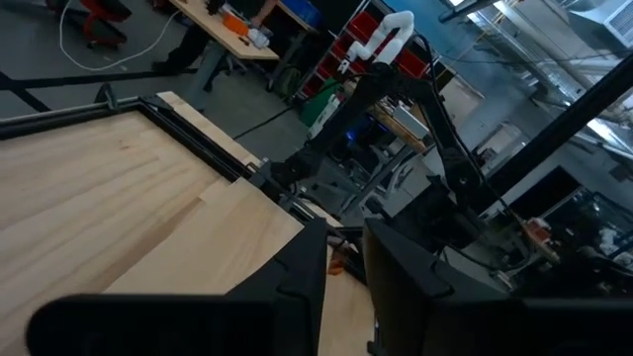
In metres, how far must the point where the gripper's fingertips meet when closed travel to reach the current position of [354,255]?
0.751

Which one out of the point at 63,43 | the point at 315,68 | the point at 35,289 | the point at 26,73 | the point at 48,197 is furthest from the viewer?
the point at 315,68

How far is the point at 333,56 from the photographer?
4094 millimetres

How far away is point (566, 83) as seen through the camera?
14.309ft

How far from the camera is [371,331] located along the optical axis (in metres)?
0.688

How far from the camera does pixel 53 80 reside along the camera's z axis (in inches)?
81.07

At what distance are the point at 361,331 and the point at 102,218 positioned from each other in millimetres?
525

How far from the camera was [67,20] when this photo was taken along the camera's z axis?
2.665m

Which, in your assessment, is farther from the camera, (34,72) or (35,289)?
(34,72)

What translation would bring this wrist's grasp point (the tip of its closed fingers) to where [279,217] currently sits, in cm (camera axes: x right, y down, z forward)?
(-7.3, 3.8, 40.5)

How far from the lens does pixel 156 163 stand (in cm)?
64.9

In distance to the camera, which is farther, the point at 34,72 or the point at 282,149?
the point at 282,149

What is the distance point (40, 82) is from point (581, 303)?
8.788 feet

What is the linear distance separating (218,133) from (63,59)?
2193 mm

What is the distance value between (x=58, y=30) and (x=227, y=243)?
10.258ft

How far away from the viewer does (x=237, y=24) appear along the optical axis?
2.409 metres

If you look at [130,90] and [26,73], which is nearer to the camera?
[26,73]

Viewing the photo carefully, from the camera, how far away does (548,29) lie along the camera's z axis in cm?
397.0

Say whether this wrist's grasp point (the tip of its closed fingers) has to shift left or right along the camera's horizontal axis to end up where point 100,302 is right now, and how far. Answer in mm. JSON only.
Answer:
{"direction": "left", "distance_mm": 35}

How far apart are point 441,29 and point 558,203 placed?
10.206 ft

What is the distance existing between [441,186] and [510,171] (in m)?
0.143

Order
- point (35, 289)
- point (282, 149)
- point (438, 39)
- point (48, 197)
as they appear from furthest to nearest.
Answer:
1. point (438, 39)
2. point (282, 149)
3. point (48, 197)
4. point (35, 289)

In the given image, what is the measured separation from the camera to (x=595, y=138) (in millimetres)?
4403

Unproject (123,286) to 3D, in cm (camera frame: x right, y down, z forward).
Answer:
(-17.2, 9.3, 27.9)

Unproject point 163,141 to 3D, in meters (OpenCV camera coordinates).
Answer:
(-0.348, -0.088, 0.717)

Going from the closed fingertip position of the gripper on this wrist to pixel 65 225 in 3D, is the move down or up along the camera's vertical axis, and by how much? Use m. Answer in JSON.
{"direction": "down", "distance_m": 0.042}

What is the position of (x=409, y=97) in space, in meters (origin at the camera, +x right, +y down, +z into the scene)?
(0.177, -0.163, 0.620)
